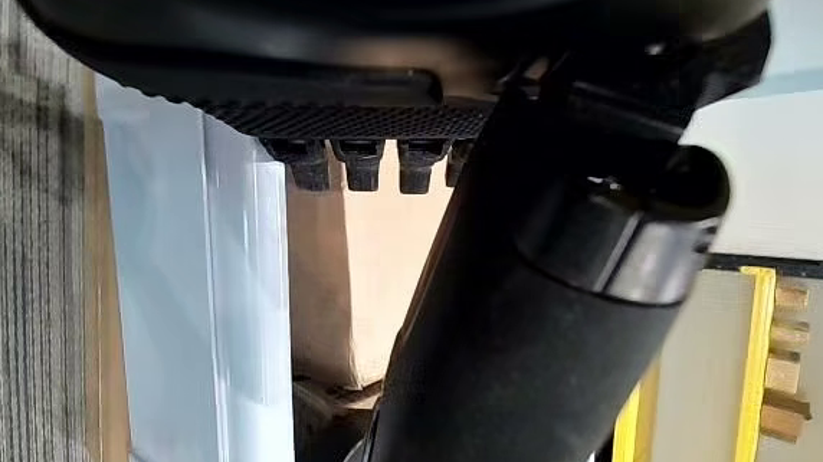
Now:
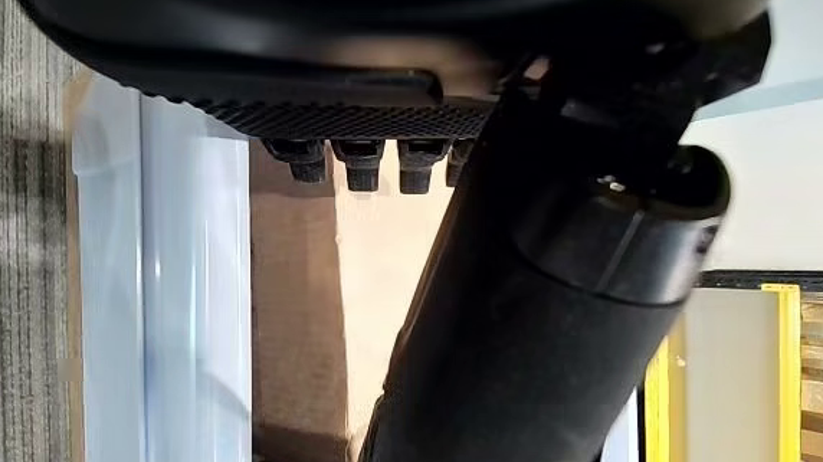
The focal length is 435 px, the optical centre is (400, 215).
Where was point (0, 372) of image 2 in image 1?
[22, 297]
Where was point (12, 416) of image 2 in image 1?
[32, 337]
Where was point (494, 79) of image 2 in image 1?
on the gripper
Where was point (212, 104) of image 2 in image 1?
on the gripper
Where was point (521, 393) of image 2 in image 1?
on the gripper
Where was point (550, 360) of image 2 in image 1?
on the gripper
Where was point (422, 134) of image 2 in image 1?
on the gripper
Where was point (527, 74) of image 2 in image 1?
on the gripper
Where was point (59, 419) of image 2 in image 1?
[75, 343]
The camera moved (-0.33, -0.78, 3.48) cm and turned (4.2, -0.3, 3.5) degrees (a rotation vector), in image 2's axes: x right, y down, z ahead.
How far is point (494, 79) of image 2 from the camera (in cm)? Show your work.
Match in image 1: it moves with the camera, so can't triangulate
Estimated depth: about 6.3 cm
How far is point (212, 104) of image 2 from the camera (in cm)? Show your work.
Match in image 1: it moves with the camera, so can't triangulate
Estimated depth: about 7.4 cm
